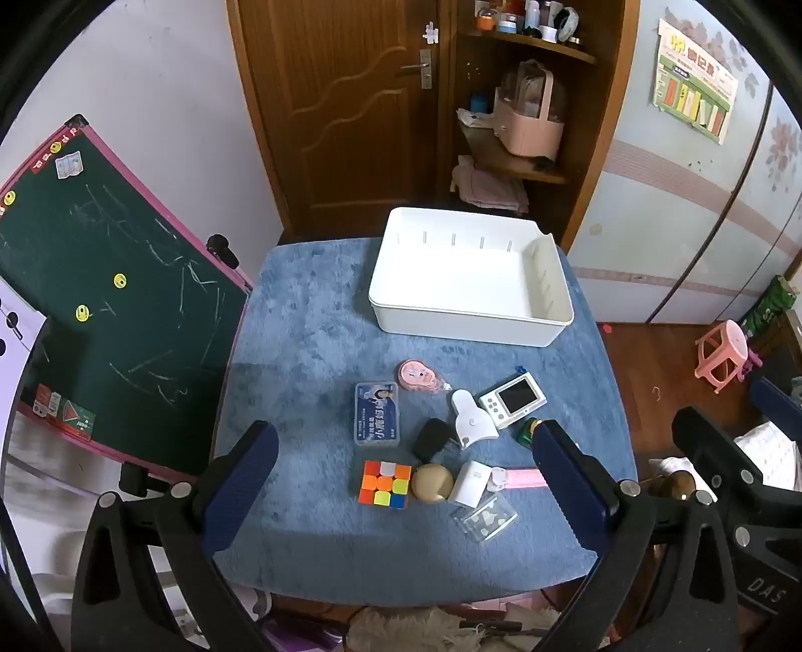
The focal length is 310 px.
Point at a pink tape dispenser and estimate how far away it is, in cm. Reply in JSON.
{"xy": [416, 376], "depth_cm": 43.1}
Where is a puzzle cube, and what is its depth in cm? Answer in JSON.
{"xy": [385, 481], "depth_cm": 32.2}
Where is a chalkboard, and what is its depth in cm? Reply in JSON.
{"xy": [168, 297], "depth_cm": 47.6}
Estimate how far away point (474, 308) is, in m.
0.512
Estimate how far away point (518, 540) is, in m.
0.314
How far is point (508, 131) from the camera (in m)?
0.749
